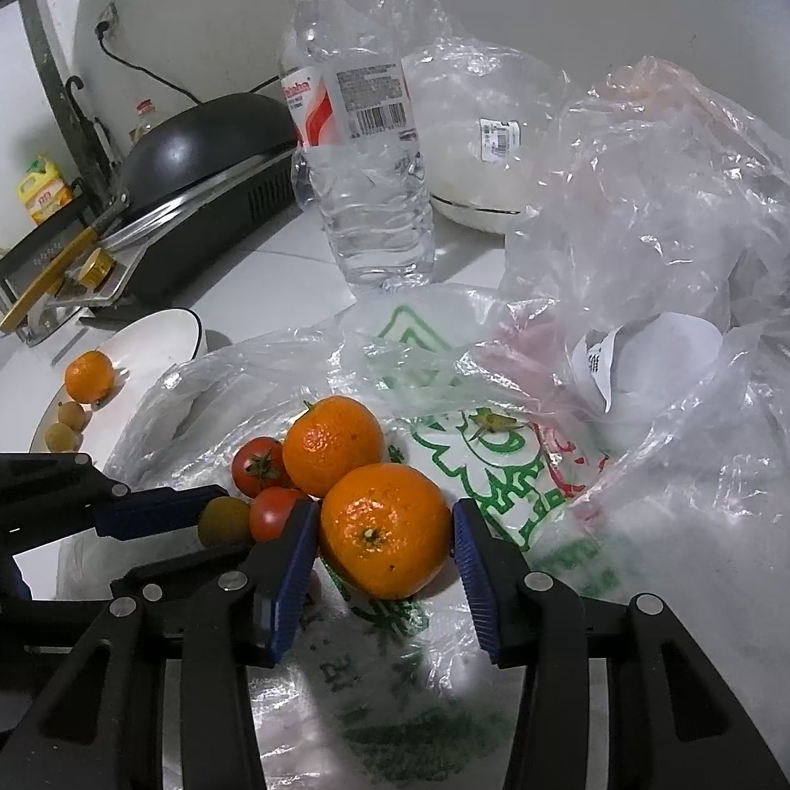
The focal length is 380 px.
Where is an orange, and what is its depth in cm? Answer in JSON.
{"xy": [384, 518], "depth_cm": 10.5}
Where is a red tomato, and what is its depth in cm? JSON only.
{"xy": [273, 504], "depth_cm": 13.6}
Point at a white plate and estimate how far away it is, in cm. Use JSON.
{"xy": [166, 338], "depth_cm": 26.0}
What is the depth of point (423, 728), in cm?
9.1
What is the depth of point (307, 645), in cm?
11.9
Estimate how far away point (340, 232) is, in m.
0.212
